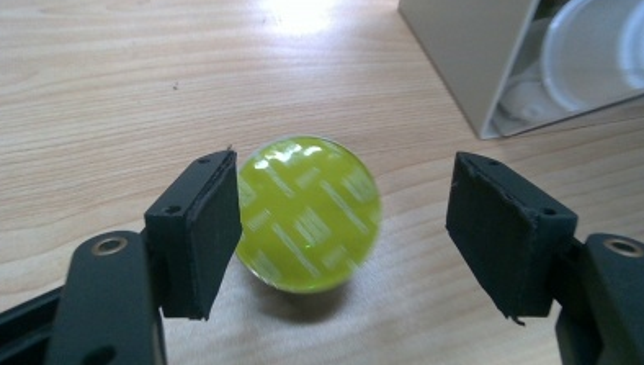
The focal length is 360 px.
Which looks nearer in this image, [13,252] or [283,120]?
[13,252]

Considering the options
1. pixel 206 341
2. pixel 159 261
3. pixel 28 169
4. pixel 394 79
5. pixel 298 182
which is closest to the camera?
pixel 159 261

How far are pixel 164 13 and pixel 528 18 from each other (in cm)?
21.4

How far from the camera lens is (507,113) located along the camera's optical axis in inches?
7.07

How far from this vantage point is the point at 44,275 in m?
0.138

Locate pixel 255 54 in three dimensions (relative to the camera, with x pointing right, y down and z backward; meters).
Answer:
(-0.040, -0.078, -0.216)

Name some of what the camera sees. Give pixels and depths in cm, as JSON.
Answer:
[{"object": "wooden table", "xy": [98, 84], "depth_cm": 19.5}]

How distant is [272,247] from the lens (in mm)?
101

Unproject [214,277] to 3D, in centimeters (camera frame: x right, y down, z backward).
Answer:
(-2.5, 2.2, -8.3)

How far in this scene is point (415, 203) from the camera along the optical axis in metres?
0.166

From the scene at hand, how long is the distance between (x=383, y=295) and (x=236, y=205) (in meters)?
0.077

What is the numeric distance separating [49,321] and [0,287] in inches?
4.13

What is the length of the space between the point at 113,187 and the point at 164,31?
0.381ft

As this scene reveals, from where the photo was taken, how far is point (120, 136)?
0.176 m

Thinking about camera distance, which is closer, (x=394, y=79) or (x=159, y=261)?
(x=159, y=261)

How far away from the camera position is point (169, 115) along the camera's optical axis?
185mm

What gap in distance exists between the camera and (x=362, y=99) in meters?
0.201

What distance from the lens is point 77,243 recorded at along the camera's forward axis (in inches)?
5.73
